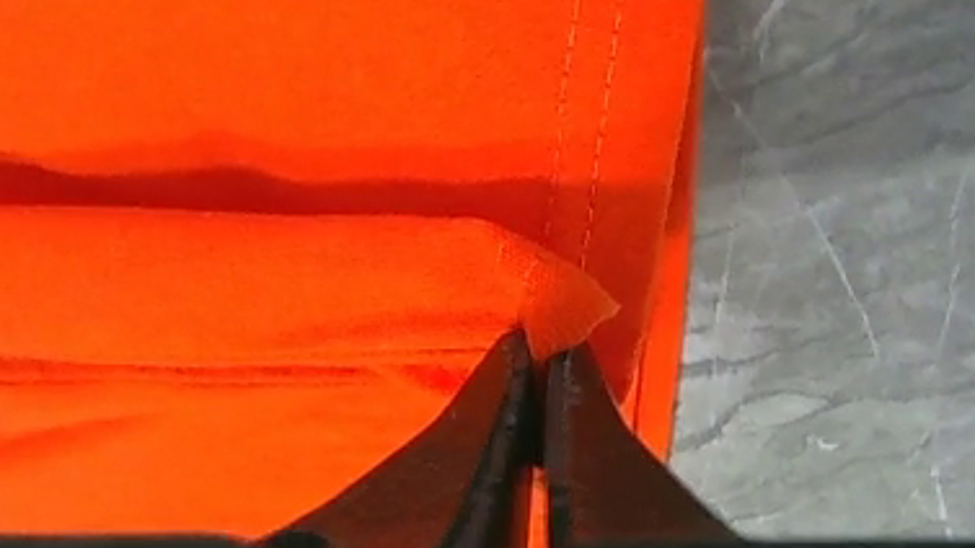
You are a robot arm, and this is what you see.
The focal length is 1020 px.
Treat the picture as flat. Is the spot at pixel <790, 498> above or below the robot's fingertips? below
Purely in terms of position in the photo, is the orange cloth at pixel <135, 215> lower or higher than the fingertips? higher
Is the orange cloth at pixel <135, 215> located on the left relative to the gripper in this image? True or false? true
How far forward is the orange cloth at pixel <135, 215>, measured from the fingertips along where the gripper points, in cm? approx. 3 centimetres
